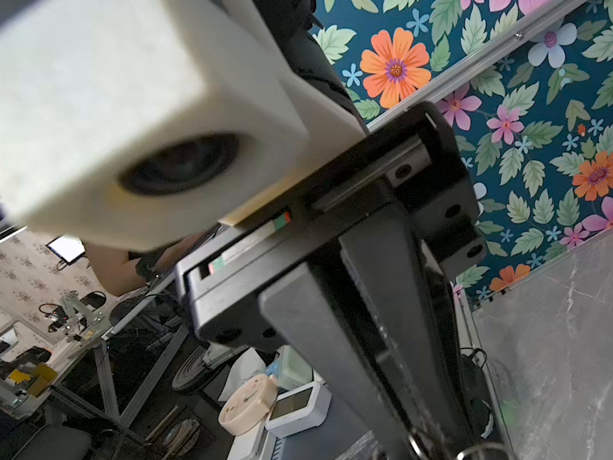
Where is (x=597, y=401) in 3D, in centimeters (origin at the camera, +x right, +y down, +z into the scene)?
(38.1, 21.6, 41.4)

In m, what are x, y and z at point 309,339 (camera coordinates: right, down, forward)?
(0.002, 0.028, 0.108)

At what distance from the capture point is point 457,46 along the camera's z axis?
605mm

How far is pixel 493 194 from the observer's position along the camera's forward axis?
0.692 metres

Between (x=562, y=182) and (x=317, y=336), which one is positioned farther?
(x=562, y=182)

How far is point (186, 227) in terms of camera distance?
7.9 cm

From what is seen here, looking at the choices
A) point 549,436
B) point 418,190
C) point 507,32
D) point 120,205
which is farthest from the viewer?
point 507,32

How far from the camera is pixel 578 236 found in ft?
2.246

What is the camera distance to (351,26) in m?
0.627

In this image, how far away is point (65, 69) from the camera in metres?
0.054

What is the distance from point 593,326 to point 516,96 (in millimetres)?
394

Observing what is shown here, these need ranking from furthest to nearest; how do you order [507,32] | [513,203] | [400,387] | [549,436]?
[513,203] > [507,32] > [549,436] > [400,387]

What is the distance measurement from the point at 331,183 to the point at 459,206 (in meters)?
0.047

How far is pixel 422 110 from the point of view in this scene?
0.383ft

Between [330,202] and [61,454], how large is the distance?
110.05 inches

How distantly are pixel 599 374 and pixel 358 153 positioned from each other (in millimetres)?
540

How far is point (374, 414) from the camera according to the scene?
0.098 meters

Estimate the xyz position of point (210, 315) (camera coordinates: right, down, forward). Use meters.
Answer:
(-0.026, 0.023, 0.124)

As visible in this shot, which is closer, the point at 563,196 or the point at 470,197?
the point at 470,197

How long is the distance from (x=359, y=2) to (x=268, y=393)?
73.6cm

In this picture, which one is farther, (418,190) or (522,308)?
(522,308)

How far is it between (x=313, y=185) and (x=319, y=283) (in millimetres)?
31

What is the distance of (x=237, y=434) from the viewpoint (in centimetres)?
87.0
